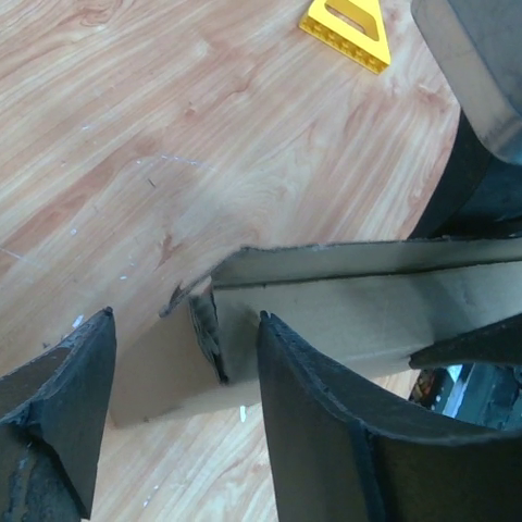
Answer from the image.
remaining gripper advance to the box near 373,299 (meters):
0.021
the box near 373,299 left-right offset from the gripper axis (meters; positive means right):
0.070
